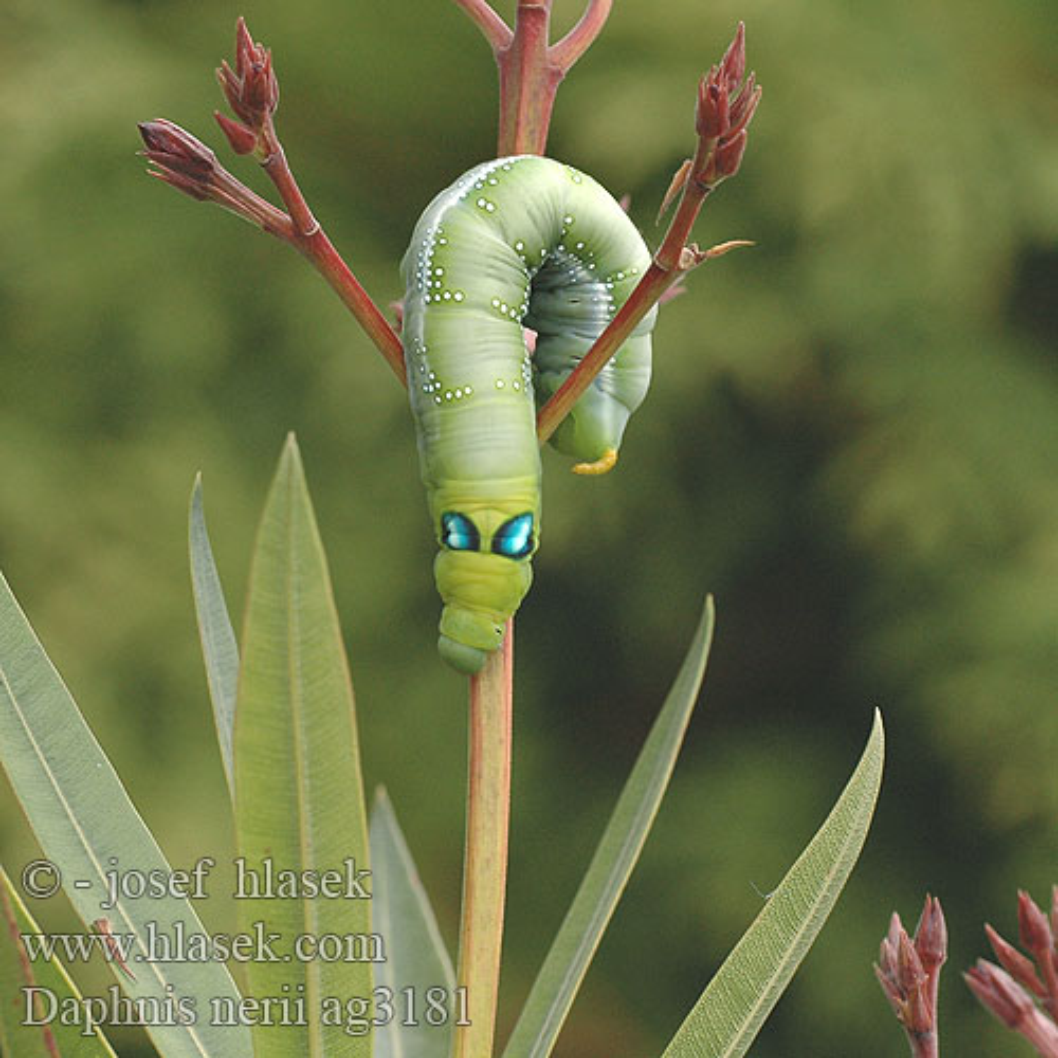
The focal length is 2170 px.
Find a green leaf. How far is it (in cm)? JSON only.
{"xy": [214, 631], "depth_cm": 25.0}
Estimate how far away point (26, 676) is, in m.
0.226
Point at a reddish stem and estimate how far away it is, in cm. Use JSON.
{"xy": [329, 254], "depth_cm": 21.1}
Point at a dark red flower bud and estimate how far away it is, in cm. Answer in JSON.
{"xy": [724, 115], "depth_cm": 20.0}
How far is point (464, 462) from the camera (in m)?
0.213
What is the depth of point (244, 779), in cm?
19.6
